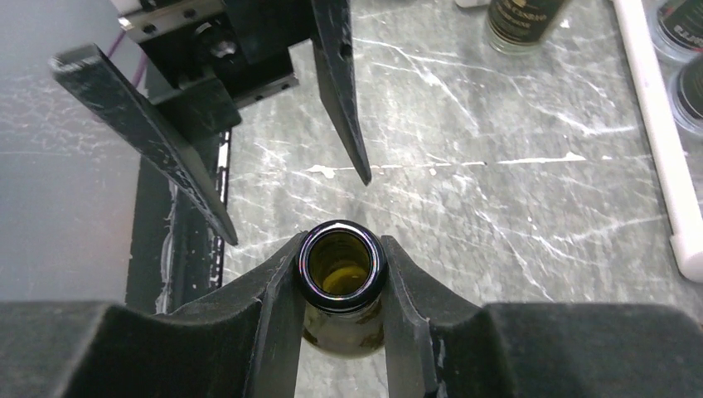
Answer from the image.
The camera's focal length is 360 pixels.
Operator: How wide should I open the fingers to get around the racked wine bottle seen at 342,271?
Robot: 2.4 cm
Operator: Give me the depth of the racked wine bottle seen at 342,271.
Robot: 13.1 cm
